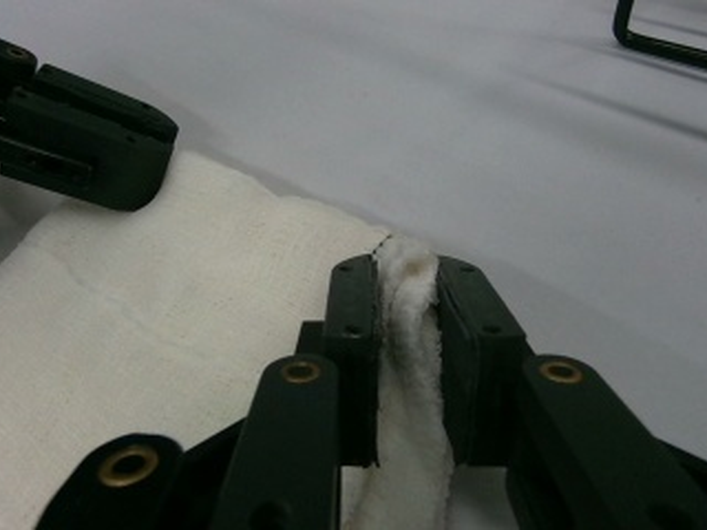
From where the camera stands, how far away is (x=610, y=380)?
10.4 centimetres

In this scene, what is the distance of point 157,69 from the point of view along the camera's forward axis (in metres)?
0.200

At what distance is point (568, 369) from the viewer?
0.067 m

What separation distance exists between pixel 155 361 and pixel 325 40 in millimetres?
138

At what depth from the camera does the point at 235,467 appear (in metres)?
0.051

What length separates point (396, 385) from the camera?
0.287 ft

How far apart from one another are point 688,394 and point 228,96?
6.67 inches

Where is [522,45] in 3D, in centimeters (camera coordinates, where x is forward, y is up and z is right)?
(16.1, 7.4, 5.7)

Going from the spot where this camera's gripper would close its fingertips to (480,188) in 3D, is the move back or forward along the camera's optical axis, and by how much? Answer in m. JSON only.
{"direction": "forward", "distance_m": 0.024}

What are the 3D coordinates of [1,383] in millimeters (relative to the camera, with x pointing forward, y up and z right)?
(110, -27, -80)

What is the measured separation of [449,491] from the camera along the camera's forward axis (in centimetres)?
8.3

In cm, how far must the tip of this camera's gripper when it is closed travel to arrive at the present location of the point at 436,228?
2.9

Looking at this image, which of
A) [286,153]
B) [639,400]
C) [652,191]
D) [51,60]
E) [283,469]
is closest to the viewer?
[283,469]

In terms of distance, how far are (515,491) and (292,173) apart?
11.4 centimetres

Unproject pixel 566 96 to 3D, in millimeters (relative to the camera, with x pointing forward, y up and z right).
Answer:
(146, 52, 65)

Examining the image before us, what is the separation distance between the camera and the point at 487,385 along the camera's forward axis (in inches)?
2.81

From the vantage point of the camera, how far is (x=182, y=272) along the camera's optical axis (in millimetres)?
124

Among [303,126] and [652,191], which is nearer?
[652,191]

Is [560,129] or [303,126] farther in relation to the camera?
[303,126]

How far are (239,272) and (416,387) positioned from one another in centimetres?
5.4

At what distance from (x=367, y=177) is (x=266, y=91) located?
0.200ft

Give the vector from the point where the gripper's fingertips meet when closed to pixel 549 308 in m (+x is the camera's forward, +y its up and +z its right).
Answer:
(0.003, -0.004, 0.036)

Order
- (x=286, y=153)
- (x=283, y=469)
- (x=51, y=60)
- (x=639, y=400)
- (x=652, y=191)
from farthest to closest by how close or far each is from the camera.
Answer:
(x=51, y=60) → (x=286, y=153) → (x=652, y=191) → (x=639, y=400) → (x=283, y=469)

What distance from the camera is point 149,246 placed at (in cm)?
13.6

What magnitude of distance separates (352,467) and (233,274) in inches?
2.29

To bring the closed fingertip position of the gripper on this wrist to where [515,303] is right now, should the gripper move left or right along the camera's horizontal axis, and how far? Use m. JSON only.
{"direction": "right", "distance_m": 0.029}

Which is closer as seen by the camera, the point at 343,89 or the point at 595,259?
the point at 595,259
